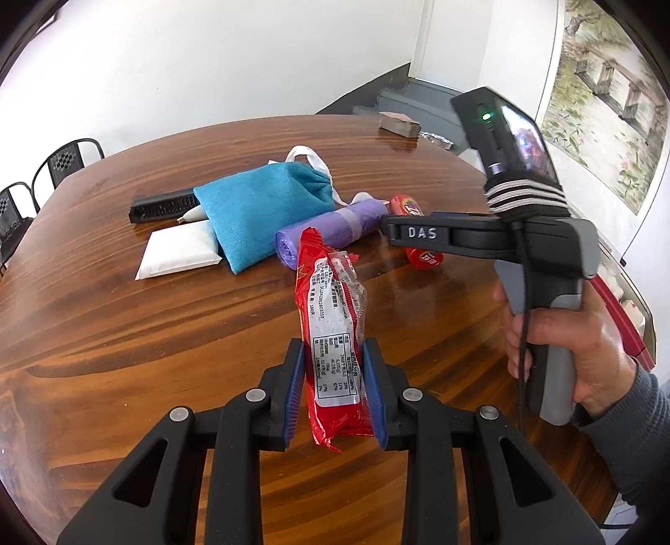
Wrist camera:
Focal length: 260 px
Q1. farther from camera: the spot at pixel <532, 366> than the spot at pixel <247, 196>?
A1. no

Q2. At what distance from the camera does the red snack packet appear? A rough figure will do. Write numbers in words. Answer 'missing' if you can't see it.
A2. eleven centimetres

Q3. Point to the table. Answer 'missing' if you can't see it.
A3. <126, 319>

